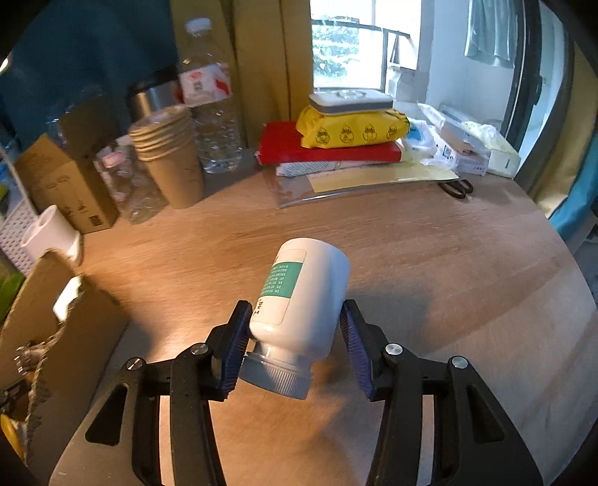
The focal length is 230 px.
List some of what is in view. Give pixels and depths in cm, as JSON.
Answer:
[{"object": "wooden table", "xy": [430, 269], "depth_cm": 17.9}, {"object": "red packet", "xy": [329, 151], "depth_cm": 25.7}, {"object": "white pill bottle", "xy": [301, 299], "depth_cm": 9.8}]

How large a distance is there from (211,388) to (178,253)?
0.596 feet

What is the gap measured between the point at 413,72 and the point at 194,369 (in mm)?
2237

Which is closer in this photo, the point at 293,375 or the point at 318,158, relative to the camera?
the point at 293,375

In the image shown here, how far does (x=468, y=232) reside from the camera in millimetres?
201

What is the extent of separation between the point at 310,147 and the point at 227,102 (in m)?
0.124

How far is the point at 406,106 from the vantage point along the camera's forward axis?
63.53 inches

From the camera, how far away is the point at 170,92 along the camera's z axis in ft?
0.694

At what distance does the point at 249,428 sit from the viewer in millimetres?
111

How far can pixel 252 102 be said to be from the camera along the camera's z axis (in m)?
0.294

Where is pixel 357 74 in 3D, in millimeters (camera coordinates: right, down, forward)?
(556, -1527, 1617)

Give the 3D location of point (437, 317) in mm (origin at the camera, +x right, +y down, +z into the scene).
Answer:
(111, 57, 150)

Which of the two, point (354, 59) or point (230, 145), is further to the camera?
point (354, 59)

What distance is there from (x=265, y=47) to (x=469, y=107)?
2380mm

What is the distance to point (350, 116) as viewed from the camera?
9.02 inches

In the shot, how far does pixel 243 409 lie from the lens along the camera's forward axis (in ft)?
0.396

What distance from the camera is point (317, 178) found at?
27.4cm

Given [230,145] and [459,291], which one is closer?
[459,291]
